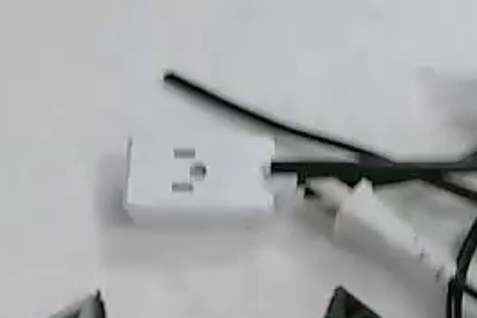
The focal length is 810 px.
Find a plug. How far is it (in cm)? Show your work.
Pixel: (190, 176)
Edges: (127, 178), (268, 178)
Size in the image = 268 − 127 = 141 px
Physical size ≈ 4.6 cm
Distance from the camera = focal length × physical size ÷ size in the image = 810 × 4.6 ÷ 141 = 26.4 cm
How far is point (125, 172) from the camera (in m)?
0.271
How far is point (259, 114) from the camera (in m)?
0.290
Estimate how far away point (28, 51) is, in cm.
33.2
